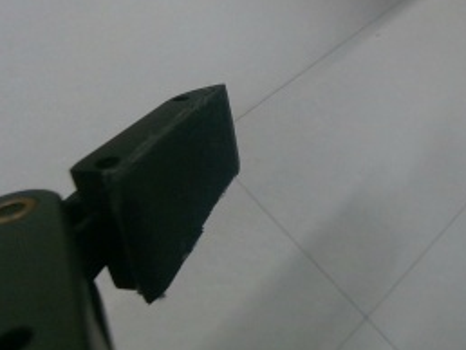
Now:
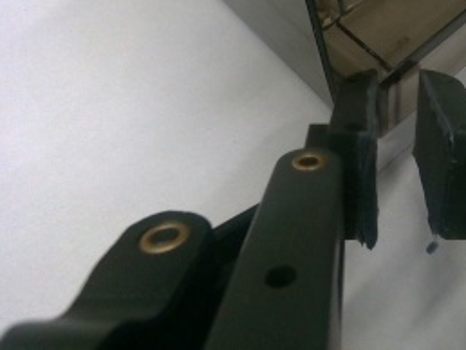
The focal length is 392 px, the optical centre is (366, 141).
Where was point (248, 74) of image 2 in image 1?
out of view
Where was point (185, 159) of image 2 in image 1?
[273, 3]
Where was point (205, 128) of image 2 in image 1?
out of view
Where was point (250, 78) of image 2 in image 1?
out of view
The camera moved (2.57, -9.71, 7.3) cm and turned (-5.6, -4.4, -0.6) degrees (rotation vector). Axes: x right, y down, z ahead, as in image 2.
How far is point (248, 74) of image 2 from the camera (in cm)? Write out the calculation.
Same point in image 1: out of view, so can't triangulate
Depth ≈ 13.6 cm
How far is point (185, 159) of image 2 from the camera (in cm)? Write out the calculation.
Same point in image 1: (273, 3)
Lens distortion: small
With the camera's turn undone = (273, 3) rotated by (5.6, 4.4, 0.6) degrees = (303, -40)
Shift in y = -40 − 159 = -199 px
Pixels from centre = -40 − 141 = -181 px
Depth = (focal length × move down − pixels from centre × move ahead) / shift = (392 × (-9.71) − (-181) × 7.3) / (-199) = (-3806.32 − (-1321.3)) / (-199) = -2485.02 / (-199) = 12.5 cm
